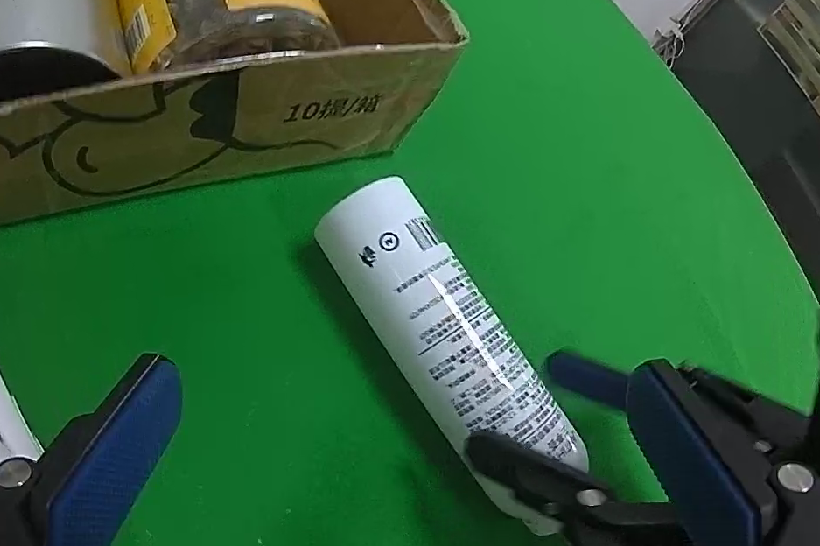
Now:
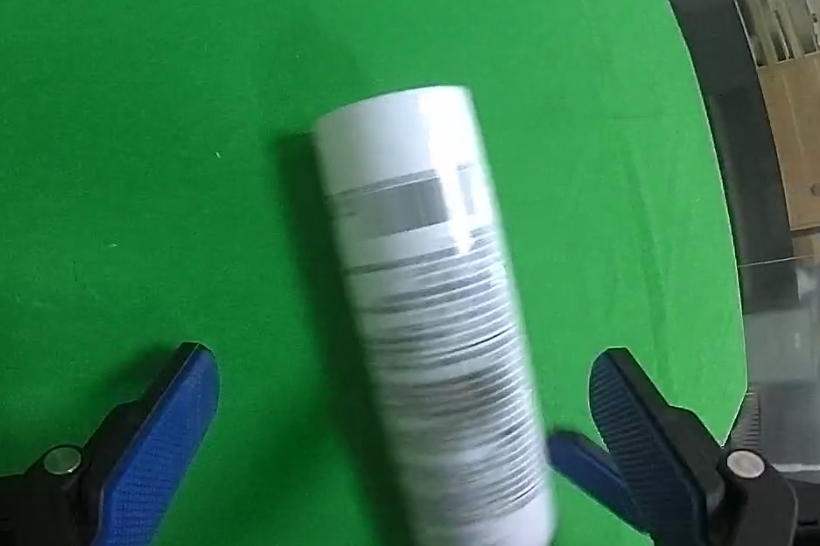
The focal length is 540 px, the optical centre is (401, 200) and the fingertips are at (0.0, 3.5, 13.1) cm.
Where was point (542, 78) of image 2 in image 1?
[565, 203]
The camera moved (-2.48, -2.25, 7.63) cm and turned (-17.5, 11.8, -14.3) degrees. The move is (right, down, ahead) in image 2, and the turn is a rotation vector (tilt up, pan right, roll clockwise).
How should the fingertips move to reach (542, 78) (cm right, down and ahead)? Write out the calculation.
In image 1: (565, 203)
Lens distortion: small
Without the rotation = (565, 203) rotated by (17.5, -11.8, 14.3) degrees = (468, 65)
Parallax in x = 468 - 542 = -74 px
Pixels from centre = 468 - 401 = 67 px
Depth = (focal length * move right - pixels from centre * move ahead) / parallax = (540 * (-2.48) - 67 * 7.63) / (-74) = (-1339.2 - 511.21) / (-74) = -1850.41 / (-74) = 25.0 cm
Right of the camera ~ 6.8 cm
Down from the camera ~ -5.9 cm
From the fingertips = (right, down, depth) - fingertips = (6.8, -5.9, 25.0) - (0.0, 3.5, 13.1) = (6.8, -9.4, 11.9) cm
Between the fingers? no
